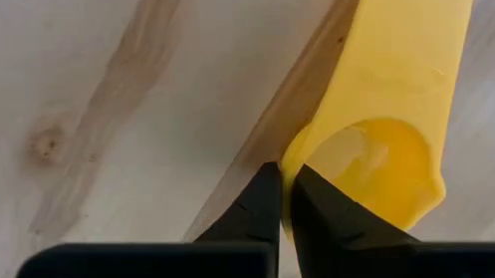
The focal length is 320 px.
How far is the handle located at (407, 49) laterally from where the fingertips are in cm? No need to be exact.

Right 3 cm.

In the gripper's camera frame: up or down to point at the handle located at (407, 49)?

Up.

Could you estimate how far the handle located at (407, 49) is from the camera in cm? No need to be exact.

9 cm.

